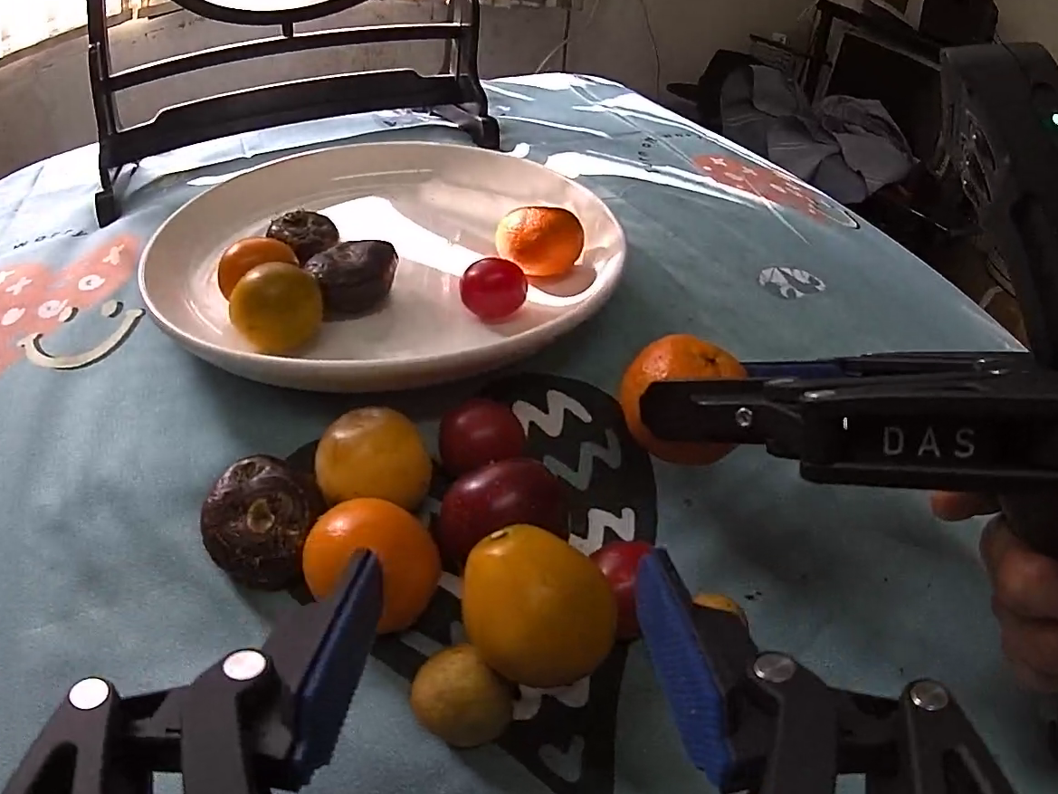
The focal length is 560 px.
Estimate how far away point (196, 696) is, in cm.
6.3
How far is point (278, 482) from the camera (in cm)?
16.4
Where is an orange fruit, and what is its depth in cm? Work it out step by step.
Pixel: (379, 526)
Endpoints: (312, 528), (433, 593)
Size in the image = sqrt((433 - 312)**2 + (593 - 528)**2) = 137 px
Real size ~ 3.8 cm
Distance from the camera = focal length * real size / size in the image = 560 * 3.8 / 137 = 15.5 cm
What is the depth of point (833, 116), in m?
1.016
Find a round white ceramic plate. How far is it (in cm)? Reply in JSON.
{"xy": [429, 198], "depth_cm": 35.0}
